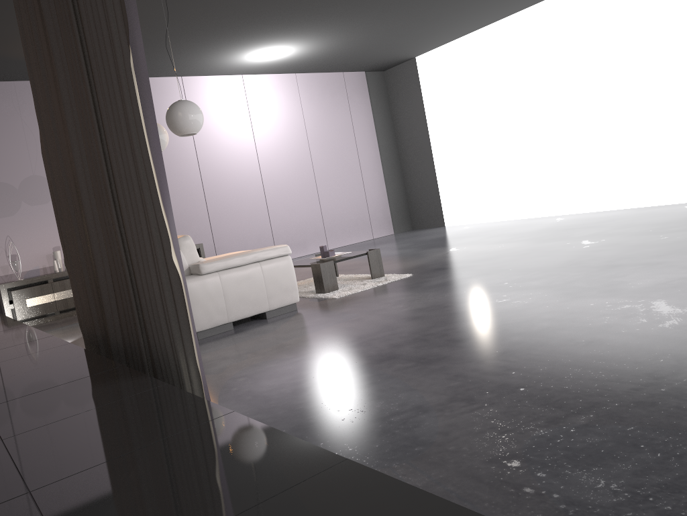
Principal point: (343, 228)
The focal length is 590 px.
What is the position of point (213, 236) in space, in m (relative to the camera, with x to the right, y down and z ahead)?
(-1.94, 0.12, 8.85)

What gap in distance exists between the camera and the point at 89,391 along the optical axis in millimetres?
2102

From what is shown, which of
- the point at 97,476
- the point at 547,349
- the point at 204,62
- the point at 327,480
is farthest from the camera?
the point at 204,62

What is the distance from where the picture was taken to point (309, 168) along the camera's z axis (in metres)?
9.93

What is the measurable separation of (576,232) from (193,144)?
5435 millimetres

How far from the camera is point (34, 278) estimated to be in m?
7.06

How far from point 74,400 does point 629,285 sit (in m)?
2.99

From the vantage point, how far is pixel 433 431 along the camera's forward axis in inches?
77.1

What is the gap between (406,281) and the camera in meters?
5.16

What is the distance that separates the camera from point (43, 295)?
7086 millimetres

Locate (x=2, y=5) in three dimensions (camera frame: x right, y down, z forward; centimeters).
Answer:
(-298, -194, 519)

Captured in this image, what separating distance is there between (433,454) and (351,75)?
30.9ft

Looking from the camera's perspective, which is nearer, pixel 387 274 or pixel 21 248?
pixel 387 274

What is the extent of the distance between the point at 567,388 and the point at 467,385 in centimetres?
38

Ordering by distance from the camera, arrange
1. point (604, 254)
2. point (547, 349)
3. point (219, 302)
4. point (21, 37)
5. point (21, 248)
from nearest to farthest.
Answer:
point (547, 349), point (21, 37), point (219, 302), point (604, 254), point (21, 248)

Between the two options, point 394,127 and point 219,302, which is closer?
point 219,302

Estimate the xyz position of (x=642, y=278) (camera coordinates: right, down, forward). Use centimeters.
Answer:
(182, 30, 362)

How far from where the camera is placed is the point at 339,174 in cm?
1029

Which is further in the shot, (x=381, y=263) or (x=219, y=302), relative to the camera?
(x=381, y=263)

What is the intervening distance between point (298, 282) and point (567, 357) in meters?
4.15

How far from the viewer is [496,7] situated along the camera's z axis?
8.13 metres

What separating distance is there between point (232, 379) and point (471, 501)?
1798mm

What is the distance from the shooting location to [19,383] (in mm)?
2453
